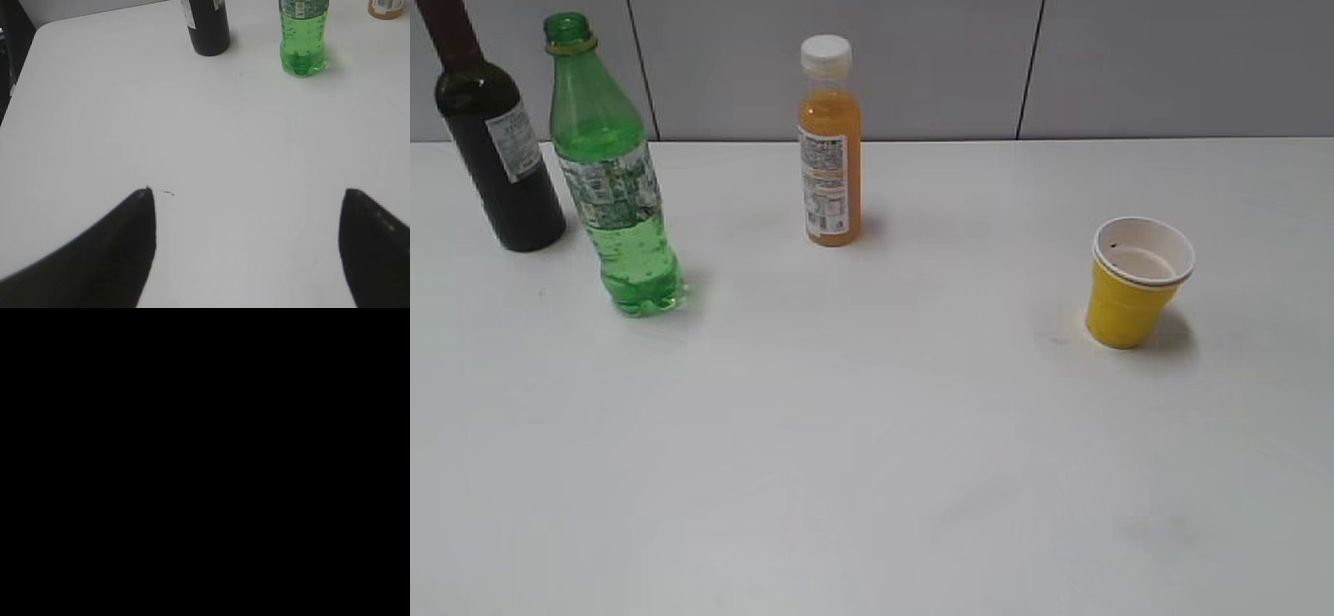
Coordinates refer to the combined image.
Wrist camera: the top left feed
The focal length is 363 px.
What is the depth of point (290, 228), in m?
0.35
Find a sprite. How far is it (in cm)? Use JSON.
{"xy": [303, 12], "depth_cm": 41.6}
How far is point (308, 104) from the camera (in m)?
0.46
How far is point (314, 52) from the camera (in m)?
0.47
